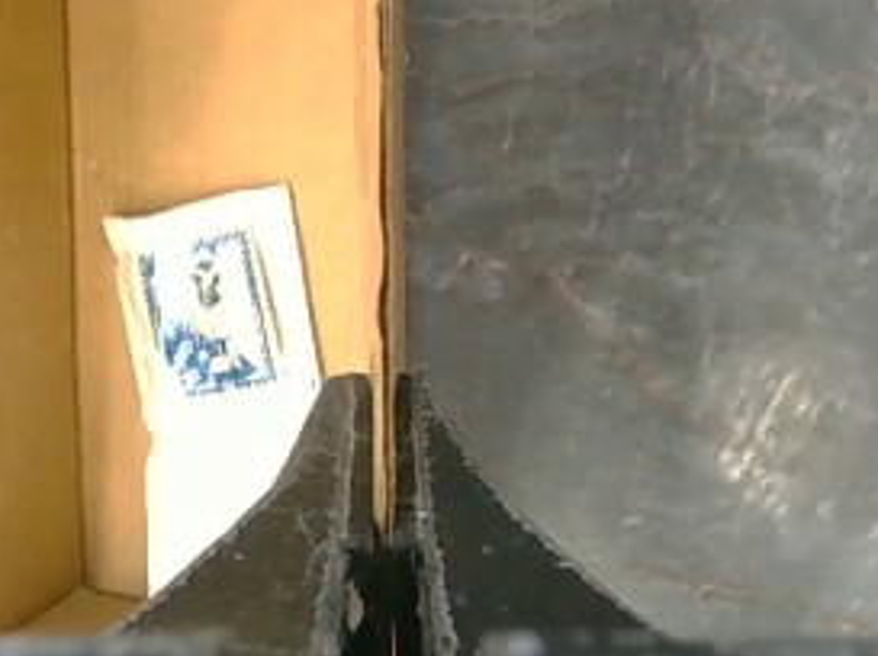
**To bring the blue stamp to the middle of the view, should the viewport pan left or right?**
left

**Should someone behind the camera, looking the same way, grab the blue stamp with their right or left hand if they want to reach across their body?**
right

